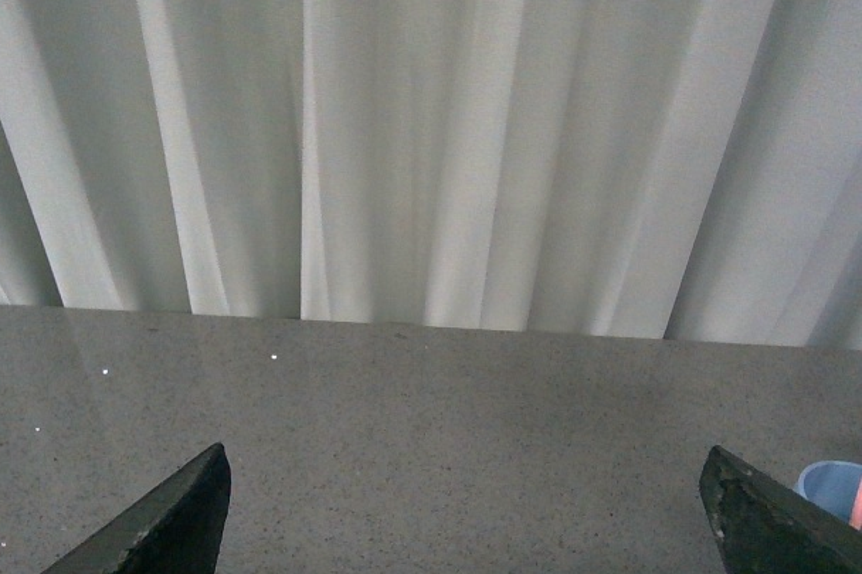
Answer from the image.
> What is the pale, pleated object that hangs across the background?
It is a curtain.
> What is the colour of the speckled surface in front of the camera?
The speckled surface is grey.
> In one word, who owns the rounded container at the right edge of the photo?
Unknown
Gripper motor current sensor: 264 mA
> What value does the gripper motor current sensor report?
264 mA
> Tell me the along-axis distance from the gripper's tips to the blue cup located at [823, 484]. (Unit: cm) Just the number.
18.4
